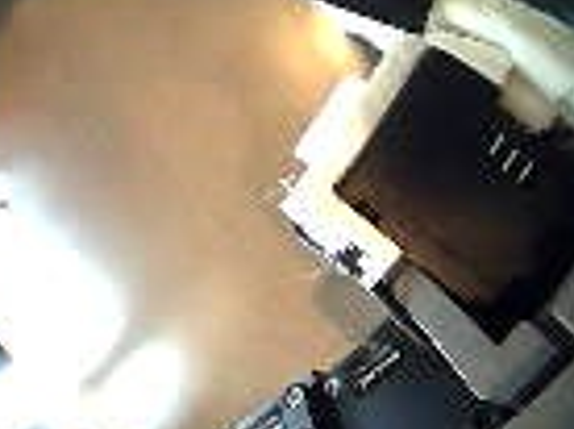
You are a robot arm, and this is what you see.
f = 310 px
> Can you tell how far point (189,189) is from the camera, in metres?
0.116
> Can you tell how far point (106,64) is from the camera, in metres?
0.101
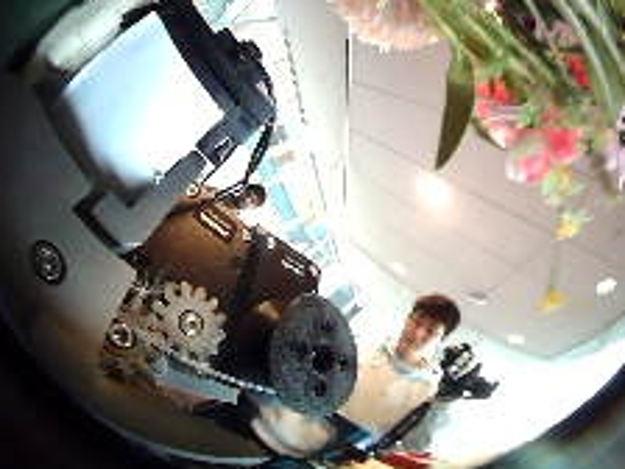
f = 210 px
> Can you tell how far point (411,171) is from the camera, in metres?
1.919
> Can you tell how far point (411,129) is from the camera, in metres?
1.586
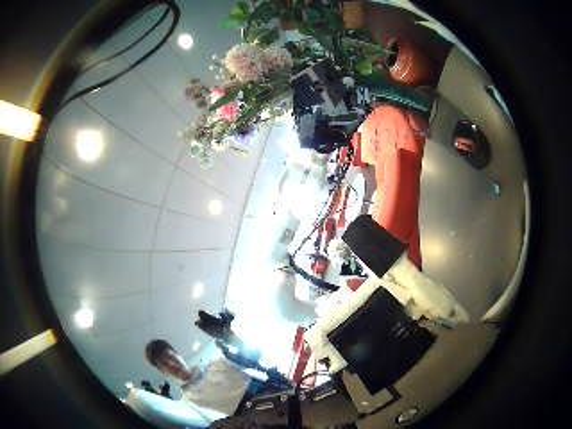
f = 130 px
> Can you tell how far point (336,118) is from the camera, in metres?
0.228
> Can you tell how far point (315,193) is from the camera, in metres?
0.382
